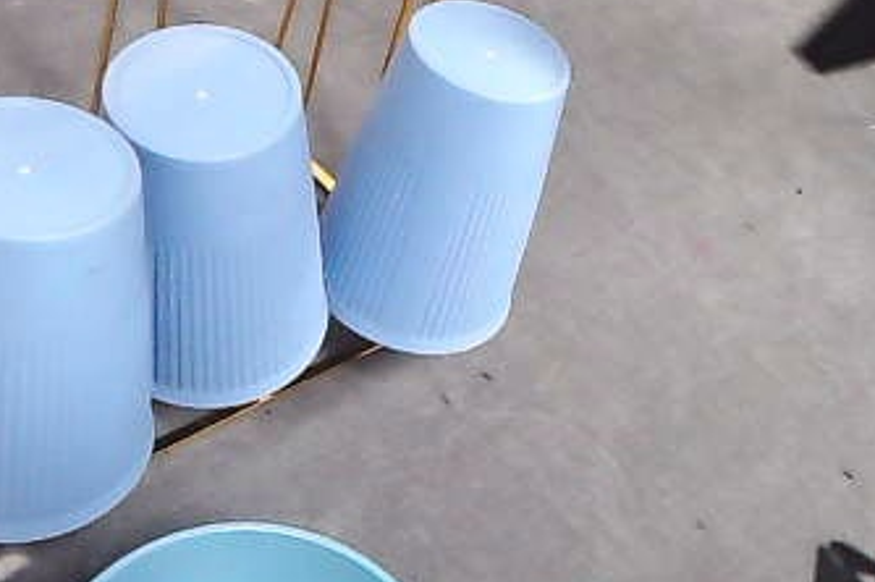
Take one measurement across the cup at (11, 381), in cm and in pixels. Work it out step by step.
Real size ~ 12.7 cm
Opposite edges: (11, 98), (11, 541)
Apparent size = 541 - 98 = 443 px
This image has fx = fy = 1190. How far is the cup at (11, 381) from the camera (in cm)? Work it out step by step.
Distance = focal length * real size / apparent size = 1190 * 12.7 / 443 = 34.1 cm
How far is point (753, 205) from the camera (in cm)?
63.6
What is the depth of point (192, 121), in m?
0.33
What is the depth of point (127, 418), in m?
0.35
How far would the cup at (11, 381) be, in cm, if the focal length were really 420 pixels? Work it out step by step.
Distance = focal length * real size / apparent size = 420 * 12.7 / 443 = 12.0 cm
